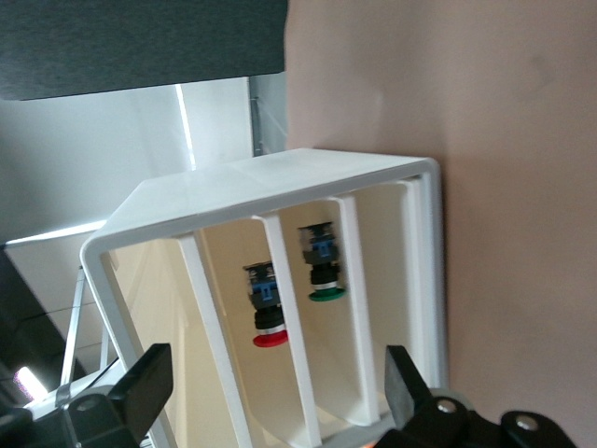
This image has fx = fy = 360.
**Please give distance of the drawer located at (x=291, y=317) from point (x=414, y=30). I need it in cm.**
27.5 cm

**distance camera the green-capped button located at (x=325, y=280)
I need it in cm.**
36.6 cm

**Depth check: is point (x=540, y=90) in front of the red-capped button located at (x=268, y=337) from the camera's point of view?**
Yes

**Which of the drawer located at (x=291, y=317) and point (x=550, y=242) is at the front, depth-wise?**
Point (x=550, y=242)

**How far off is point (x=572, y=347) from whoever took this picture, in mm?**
240 mm

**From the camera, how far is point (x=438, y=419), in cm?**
9.8 cm

